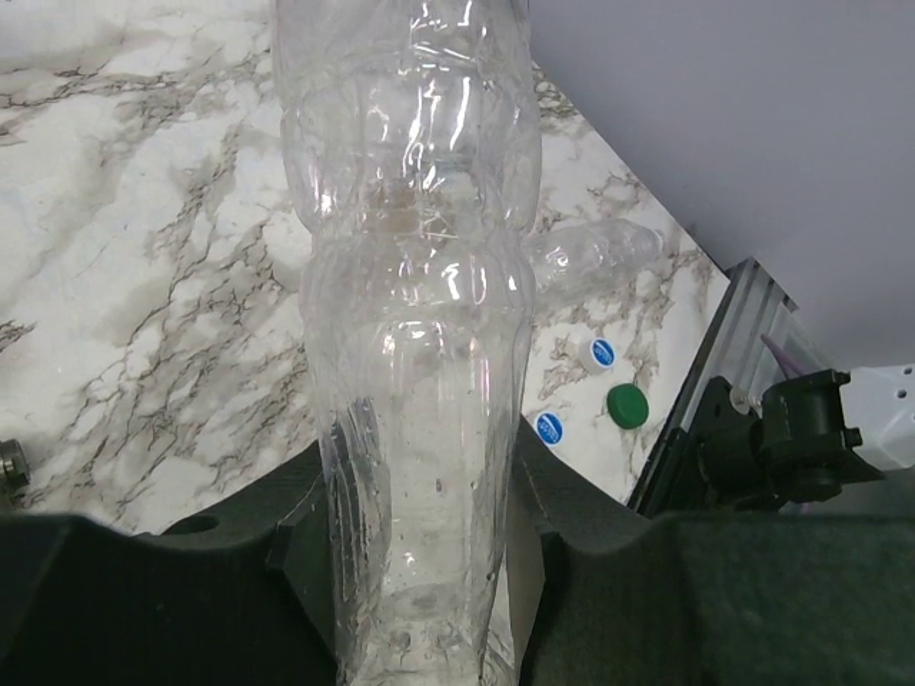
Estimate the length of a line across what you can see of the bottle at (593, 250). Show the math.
Real size ≈ 6.2 cm
Edge pixels: (588, 223), (602, 291)
Apparent size = √((602 - 588)² + (291 - 223)²) = 69 px
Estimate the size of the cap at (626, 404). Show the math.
Real size ≈ 3.9 cm
Edge pixels: (618, 386), (637, 426)
Apparent size = √((637 - 618)² + (426 - 386)²) = 44 px
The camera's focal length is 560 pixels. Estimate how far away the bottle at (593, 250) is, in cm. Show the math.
Depth = focal length × real size / apparent size = 560 × 6.2 / 69 = 50.3 cm
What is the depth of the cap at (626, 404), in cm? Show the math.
Depth = focal length × real size / apparent size = 560 × 3.9 / 44 = 49.6 cm
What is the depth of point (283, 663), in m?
0.074
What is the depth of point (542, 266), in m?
0.471
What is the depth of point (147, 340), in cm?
32.9
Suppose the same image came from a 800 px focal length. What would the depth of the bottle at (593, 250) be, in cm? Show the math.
Depth = focal length × real size / apparent size = 800 × 6.2 / 69 = 71.9 cm
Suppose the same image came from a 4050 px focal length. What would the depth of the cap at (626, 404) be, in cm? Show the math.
Depth = focal length × real size / apparent size = 4050 × 3.9 / 44 = 359.0 cm
